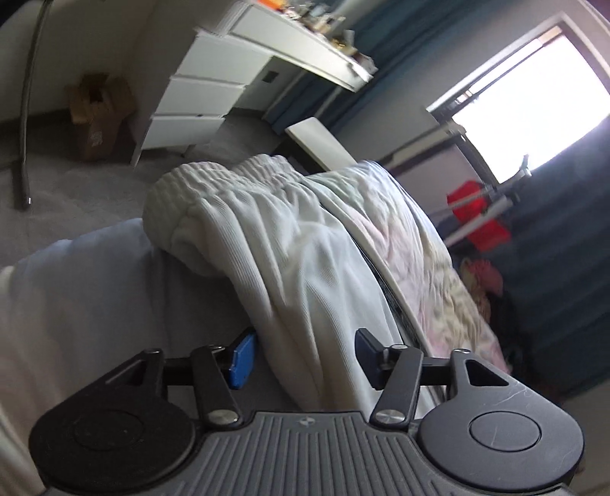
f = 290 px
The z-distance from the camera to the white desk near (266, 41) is 79 cm.
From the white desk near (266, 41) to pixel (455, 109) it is 136 cm.
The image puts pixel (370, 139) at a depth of 177 cm.
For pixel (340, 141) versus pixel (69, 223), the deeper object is pixel (340, 141).
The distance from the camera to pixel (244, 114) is 174 cm.
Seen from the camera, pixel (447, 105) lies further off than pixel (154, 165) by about 44 cm.
